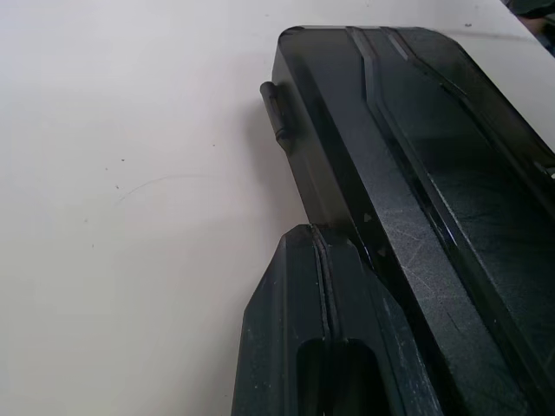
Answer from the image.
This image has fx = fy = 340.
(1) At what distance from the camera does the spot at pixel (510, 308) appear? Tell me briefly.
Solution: The camera is 74 mm from the spot at pixel (510, 308).
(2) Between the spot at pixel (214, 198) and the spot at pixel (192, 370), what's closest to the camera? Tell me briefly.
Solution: It's the spot at pixel (192, 370).
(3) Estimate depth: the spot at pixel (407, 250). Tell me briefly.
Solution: 77 mm, roughly.
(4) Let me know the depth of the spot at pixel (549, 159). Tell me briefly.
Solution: Its depth is about 112 mm.
